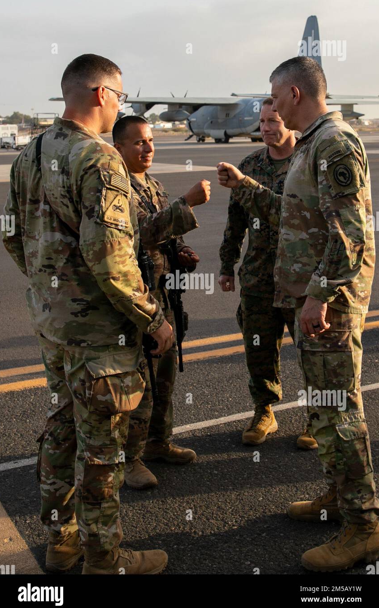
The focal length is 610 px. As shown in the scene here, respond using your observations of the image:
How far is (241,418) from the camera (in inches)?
177

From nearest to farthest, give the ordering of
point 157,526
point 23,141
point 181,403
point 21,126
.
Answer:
1. point 157,526
2. point 181,403
3. point 23,141
4. point 21,126

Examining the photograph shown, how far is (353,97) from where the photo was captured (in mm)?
63619

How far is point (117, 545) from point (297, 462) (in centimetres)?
153

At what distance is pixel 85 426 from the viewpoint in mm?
2630

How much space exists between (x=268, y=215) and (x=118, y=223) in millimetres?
1523

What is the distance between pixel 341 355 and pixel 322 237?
569mm

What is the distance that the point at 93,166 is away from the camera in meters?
2.42

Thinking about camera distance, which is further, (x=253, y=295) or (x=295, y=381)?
(x=295, y=381)

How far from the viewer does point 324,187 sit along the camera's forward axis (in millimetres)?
2739

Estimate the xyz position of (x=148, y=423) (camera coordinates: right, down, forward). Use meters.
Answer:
(-0.25, 0.72, 3.68)

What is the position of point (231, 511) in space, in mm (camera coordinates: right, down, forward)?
(231, 1150, 3384)

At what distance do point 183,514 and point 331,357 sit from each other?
1251mm

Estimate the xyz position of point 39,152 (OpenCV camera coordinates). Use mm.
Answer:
(-643, -648, 2616)

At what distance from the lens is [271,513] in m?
3.37

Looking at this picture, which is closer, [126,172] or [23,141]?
[126,172]

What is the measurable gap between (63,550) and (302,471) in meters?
1.56

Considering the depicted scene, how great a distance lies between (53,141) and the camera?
255cm

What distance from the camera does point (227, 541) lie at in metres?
3.12

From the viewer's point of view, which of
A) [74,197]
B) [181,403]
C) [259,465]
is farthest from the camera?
[181,403]

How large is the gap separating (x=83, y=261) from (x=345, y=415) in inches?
55.4

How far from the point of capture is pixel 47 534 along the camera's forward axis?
321 cm

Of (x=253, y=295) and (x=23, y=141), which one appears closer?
(x=253, y=295)
